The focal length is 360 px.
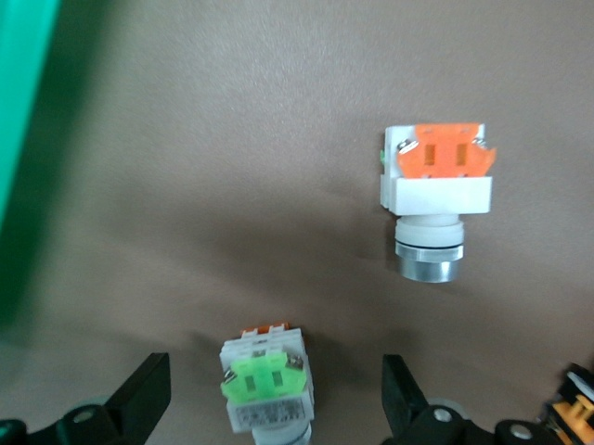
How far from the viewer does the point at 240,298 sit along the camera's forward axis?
17.3 cm

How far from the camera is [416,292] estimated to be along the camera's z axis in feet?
0.568

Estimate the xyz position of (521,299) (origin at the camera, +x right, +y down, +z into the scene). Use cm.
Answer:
(10.8, 3.6, 17.4)

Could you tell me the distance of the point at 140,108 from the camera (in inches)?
5.98

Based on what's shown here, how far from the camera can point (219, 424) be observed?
191 millimetres

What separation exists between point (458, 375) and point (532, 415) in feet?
0.155

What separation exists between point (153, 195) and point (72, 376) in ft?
0.352

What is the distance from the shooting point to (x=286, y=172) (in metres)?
0.159

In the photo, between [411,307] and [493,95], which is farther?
[411,307]

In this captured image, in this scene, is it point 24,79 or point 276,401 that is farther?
point 276,401

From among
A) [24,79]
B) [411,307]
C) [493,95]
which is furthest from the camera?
[411,307]

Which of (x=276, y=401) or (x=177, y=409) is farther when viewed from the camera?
(x=177, y=409)

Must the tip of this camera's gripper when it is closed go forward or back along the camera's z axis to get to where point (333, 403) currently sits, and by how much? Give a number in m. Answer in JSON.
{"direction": "forward", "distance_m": 0.024}

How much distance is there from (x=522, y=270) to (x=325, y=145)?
0.366ft

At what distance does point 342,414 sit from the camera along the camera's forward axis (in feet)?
0.622

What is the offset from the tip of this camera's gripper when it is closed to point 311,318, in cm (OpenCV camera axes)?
(1.6, -1.7, 1.2)

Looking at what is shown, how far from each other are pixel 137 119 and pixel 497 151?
157mm

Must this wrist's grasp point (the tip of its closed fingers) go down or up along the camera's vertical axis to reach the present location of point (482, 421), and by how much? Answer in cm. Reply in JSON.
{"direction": "down", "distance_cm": 4.2}

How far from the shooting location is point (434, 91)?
0.495 feet

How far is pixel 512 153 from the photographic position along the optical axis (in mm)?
157

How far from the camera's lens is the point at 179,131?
0.154 meters

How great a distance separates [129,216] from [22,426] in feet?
0.289

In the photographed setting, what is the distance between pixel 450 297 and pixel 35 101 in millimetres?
205

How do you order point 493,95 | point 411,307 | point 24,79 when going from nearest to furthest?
point 24,79 → point 493,95 → point 411,307

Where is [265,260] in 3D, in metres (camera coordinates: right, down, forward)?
(-0.016, 0.016, 0.169)

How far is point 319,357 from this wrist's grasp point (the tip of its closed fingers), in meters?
0.027

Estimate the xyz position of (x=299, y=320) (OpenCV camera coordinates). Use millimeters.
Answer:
(0, 46, 176)
